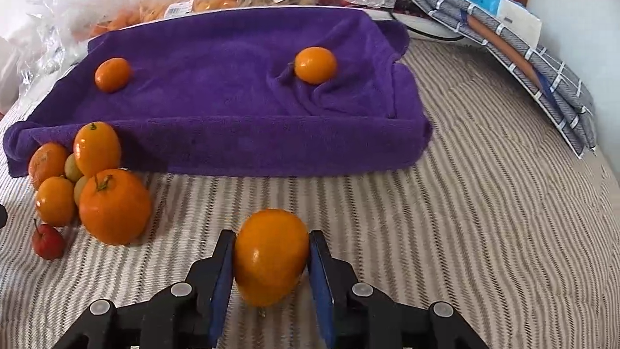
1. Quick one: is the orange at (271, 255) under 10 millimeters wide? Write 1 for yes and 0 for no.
0
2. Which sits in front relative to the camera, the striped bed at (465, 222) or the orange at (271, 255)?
the orange
